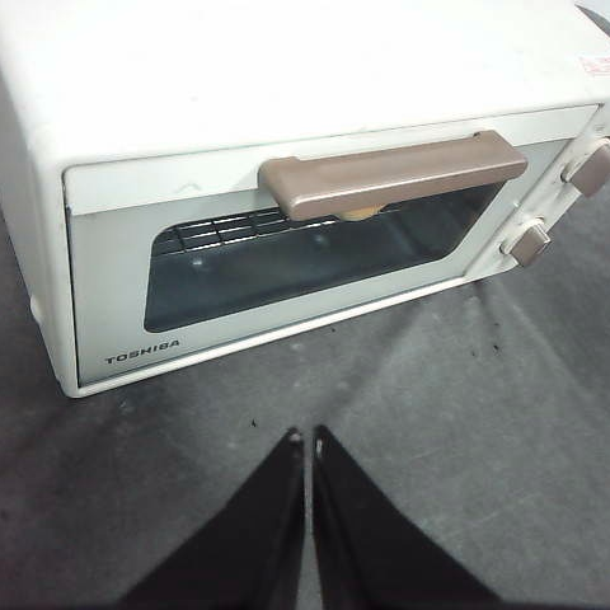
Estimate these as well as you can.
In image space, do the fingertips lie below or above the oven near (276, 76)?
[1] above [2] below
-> [2]
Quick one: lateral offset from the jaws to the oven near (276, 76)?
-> Left 0.014 m
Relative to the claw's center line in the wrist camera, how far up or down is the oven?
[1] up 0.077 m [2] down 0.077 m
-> [1]
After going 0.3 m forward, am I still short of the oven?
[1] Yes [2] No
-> [2]
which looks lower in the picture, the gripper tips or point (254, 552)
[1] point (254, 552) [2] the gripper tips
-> [1]
